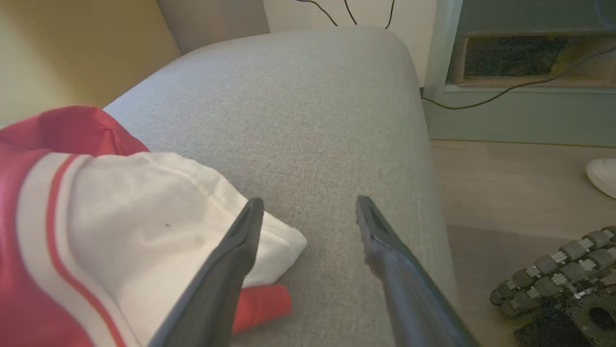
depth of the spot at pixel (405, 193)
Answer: 187mm
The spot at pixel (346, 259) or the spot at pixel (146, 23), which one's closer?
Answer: the spot at pixel (346, 259)
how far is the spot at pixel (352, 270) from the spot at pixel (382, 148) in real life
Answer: 116mm
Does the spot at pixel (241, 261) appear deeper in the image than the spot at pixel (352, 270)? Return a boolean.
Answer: false
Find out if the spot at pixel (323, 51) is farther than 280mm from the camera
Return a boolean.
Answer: true
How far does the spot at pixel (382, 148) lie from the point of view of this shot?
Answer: 215mm
